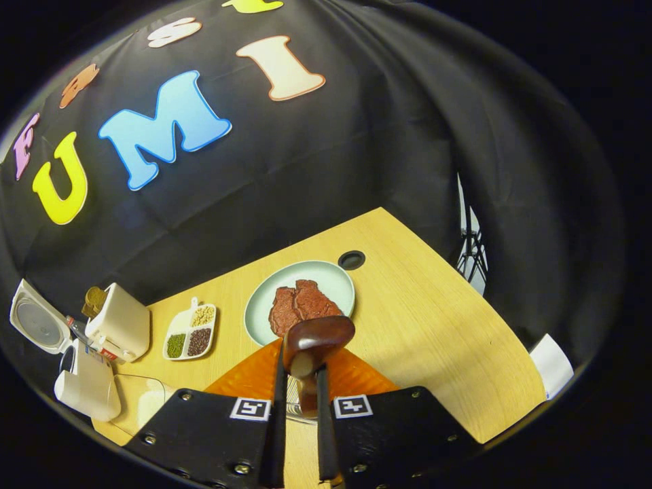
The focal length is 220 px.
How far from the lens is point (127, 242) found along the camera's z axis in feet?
1.579

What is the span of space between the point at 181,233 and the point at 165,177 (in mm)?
203

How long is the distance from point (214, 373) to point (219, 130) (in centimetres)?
64.3

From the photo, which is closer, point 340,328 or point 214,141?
point 340,328

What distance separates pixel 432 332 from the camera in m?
0.253

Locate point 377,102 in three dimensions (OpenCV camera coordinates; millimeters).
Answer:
(168, -471, 497)

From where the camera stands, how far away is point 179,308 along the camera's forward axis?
48.0cm

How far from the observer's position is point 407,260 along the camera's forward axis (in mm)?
382

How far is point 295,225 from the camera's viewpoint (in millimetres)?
652

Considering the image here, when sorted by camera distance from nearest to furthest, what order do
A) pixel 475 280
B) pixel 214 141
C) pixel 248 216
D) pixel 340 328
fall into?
pixel 340 328 → pixel 214 141 → pixel 248 216 → pixel 475 280

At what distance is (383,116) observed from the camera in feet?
1.708

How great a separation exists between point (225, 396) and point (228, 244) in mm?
617

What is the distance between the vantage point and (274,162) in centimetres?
54.3

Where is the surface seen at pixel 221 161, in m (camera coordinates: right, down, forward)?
(-0.275, -0.259, 0.498)

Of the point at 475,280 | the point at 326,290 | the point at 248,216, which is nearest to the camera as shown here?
the point at 326,290

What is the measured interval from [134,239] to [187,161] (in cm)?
33.4

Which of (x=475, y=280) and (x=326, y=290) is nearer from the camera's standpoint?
(x=326, y=290)

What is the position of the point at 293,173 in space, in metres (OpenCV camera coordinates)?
(-0.085, -0.224, 0.572)

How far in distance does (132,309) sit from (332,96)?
0.888 m

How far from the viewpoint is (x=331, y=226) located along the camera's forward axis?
682 millimetres

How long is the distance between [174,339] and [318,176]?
0.613 metres

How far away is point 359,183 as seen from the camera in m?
0.632

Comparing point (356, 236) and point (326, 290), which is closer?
point (326, 290)
